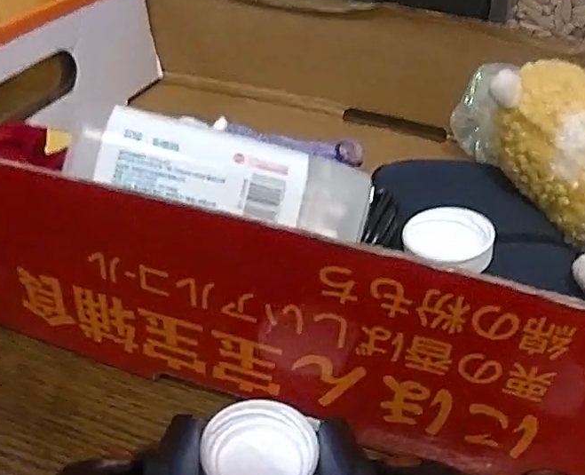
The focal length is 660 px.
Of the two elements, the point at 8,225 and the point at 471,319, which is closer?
the point at 471,319

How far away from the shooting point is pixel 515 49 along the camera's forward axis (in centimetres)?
31.7

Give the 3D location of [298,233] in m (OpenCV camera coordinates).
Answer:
(0.001, -0.001, 0.142)

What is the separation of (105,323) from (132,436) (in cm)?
3.3

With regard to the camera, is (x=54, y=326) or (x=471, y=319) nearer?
(x=471, y=319)

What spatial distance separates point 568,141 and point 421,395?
120mm

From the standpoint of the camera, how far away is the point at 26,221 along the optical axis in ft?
0.556

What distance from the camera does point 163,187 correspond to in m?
0.168

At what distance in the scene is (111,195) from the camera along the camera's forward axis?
0.503ft

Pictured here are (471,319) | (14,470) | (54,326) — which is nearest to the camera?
(471,319)

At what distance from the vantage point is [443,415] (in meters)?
0.160

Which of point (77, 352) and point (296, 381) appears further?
point (77, 352)

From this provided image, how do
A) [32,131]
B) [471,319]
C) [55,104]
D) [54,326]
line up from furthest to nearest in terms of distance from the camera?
[55,104] > [32,131] > [54,326] > [471,319]

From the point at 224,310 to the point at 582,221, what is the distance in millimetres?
144

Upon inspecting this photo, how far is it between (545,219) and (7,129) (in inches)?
8.17

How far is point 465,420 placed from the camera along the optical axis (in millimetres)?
159

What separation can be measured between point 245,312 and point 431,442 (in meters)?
0.061

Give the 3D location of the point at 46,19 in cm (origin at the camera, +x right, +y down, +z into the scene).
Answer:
(-11.6, -10.6, 28.9)

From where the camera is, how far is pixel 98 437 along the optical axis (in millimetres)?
176

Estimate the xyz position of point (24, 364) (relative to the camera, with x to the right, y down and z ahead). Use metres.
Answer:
(-0.086, 0.040, 0.196)

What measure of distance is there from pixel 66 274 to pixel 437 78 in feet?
0.773

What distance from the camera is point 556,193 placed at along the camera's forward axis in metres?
0.232

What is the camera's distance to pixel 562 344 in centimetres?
13.5
